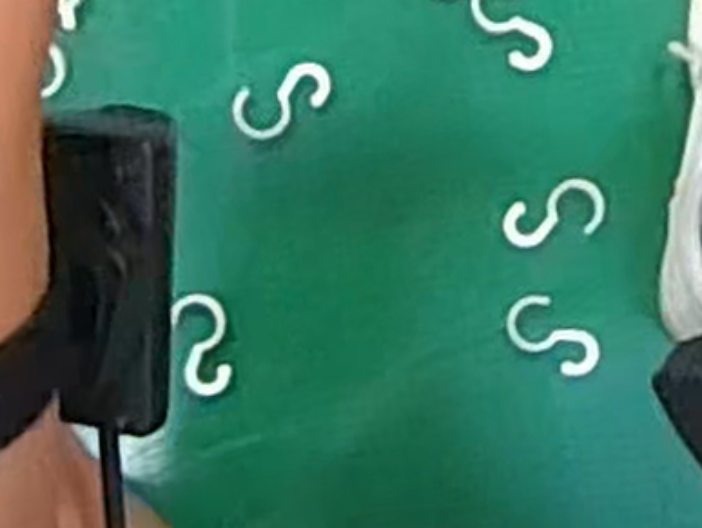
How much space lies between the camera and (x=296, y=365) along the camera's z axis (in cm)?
87.6

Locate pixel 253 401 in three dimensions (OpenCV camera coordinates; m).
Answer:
(-0.059, 0.083, 0.873)

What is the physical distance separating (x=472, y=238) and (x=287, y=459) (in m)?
0.175

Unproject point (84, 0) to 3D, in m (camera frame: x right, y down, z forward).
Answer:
(-0.155, -0.153, 0.860)

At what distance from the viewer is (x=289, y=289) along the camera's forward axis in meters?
0.872

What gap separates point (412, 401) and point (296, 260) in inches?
4.39

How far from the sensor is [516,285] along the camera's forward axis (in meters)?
0.866

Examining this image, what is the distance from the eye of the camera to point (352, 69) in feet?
2.823

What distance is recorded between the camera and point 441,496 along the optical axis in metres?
0.887

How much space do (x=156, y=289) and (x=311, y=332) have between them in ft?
1.832

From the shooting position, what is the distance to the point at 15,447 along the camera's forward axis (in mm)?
284

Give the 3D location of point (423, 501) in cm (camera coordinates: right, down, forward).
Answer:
(4.5, 14.6, 88.7)

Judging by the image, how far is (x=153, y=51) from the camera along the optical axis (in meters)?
0.866

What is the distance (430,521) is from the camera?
889mm

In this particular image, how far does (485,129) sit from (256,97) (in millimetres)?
136

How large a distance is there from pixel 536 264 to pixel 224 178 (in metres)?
0.192

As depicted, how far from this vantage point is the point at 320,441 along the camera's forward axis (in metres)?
0.882

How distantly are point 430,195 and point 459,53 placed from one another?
85 millimetres
